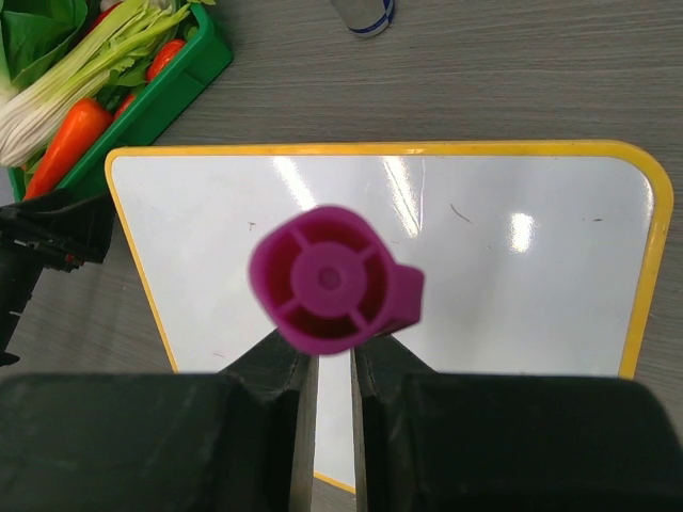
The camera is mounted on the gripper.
If the green tray at (205, 56) must end up exactly halfway across the photo, which way does it travel, right or left?
a) right
b) left

a) right

Suppose a sheet of paper hides the photo's right half. Would most of the green tray at (205, 56) be hidden?
a) no
b) yes

a) no

